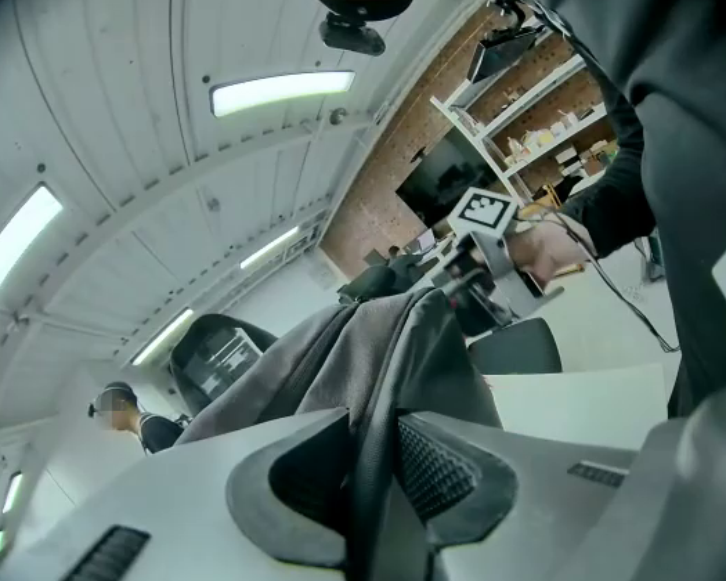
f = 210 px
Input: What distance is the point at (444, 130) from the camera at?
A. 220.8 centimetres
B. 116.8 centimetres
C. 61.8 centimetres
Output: A
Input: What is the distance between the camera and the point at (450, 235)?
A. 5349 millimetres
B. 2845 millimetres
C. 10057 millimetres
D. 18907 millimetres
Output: B
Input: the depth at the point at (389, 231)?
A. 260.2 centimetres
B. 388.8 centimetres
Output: B
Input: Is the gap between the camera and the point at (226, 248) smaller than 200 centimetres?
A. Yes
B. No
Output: B
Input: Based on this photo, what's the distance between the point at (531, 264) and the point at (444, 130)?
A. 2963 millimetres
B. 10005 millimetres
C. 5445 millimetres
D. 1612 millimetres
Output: A
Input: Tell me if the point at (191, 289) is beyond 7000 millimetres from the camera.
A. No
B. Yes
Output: A
